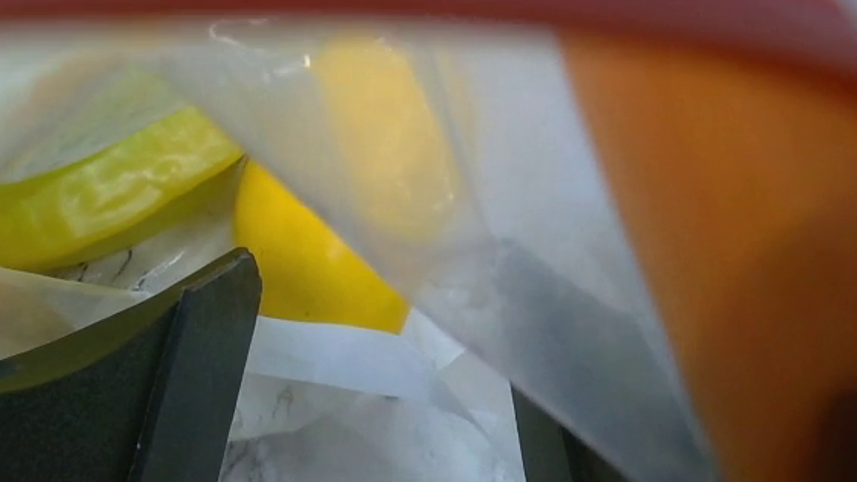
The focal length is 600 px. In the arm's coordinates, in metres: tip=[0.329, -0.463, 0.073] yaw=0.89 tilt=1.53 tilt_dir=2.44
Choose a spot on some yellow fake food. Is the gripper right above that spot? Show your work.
Yellow fake food: at (81, 212)
Where the gripper would land: (350, 290)
Offset right in the picture ~ -0.072 m
Offset up in the picture ~ 0.015 m
Picture right, in the arm's axes = (cos(yaw), sin(yaw)) = (cos(0.89), sin(0.89)) = (0.629, 0.777)
Picture up, in the arm's axes = (-sin(yaw), cos(yaw)) = (-0.777, 0.629)
Move = offset right * picture right + offset up * picture up = -0.072 * (0.629, 0.777) + 0.015 * (-0.777, 0.629) = (-0.057, -0.047) m
New position = tip + move = (0.329, -0.463) + (-0.057, -0.047) = (0.272, -0.510) m
Length of the move = sqrt((-0.057)**2 + (-0.047)**2) = 0.074 m
Lined up (within 0.02 m)? 0.074 >= 0.02, so no
